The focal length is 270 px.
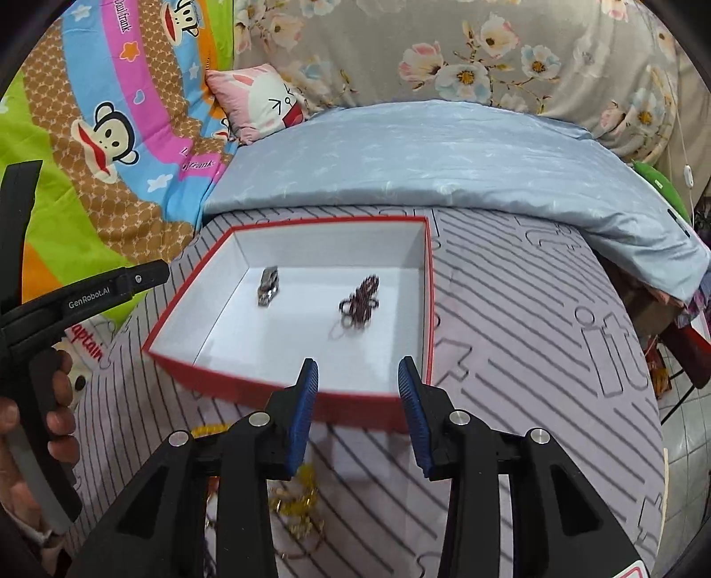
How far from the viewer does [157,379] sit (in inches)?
9.16

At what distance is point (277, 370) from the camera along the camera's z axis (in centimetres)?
23.1

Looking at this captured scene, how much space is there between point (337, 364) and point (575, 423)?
0.21 meters

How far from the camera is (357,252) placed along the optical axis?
296 mm

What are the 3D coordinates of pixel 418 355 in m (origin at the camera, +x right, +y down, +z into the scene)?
(0.051, 0.047, 0.224)

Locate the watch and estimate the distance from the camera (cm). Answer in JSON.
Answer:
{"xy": [268, 286], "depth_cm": 29.1}

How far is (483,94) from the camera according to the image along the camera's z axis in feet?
2.54

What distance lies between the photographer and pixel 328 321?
0.864ft

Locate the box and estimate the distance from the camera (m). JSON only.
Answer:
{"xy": [274, 348], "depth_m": 0.248}

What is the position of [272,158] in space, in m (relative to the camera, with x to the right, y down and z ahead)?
(-0.207, -0.345, 0.588)

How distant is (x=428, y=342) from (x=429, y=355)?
14 millimetres

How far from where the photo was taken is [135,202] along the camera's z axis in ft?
1.30

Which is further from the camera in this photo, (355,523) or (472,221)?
(472,221)

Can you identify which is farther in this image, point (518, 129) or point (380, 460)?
point (518, 129)

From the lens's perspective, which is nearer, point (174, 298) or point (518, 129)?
point (174, 298)

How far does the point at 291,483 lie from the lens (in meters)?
0.16

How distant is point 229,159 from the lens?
64.6cm

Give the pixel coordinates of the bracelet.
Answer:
[361, 302]

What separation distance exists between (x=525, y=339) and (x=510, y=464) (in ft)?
0.61

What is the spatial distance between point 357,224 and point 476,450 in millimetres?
242
